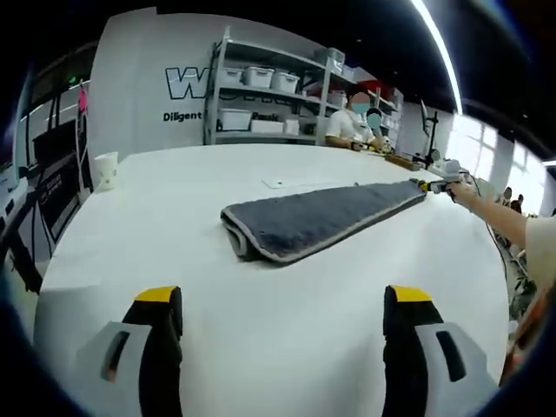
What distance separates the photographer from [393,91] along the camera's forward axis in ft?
12.178

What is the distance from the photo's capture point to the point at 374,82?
354.0 cm

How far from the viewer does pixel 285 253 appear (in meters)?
0.195

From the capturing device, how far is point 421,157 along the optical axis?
5.546ft

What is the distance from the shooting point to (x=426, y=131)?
147.3 cm

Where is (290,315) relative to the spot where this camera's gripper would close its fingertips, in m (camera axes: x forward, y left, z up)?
(0.017, -0.010, -0.043)

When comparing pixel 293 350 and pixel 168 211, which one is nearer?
pixel 293 350

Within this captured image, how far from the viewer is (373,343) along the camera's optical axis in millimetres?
113

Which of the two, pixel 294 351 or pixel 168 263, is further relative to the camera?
pixel 168 263

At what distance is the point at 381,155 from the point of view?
4.793 ft

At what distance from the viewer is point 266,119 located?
8.646 feet

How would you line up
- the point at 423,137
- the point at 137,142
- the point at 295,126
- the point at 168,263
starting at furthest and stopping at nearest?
1. the point at 423,137
2. the point at 295,126
3. the point at 137,142
4. the point at 168,263

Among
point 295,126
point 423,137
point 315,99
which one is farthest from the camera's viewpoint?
point 423,137

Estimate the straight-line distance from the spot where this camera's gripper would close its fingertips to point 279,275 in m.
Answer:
0.062

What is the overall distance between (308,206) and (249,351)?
0.724ft

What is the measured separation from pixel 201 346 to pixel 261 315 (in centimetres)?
5.9

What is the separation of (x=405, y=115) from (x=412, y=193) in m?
6.011

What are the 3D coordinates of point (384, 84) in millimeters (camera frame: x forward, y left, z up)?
(3622, -2835, 3412)

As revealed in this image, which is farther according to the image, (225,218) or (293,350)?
(225,218)

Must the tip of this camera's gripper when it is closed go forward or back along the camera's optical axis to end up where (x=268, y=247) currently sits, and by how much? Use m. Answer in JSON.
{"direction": "forward", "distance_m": 0.068}

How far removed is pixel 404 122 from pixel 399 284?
20.861ft

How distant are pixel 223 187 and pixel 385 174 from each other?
0.729m

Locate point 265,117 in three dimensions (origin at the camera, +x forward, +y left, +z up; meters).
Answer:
(2.615, 0.252, 1.412)

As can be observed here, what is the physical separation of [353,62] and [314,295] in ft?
15.472

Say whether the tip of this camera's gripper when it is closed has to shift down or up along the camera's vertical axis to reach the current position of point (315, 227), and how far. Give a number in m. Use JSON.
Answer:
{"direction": "up", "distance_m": 0.026}

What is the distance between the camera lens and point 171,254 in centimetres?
18.2

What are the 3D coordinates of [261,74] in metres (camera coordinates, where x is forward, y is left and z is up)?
(1.667, 0.222, 1.514)
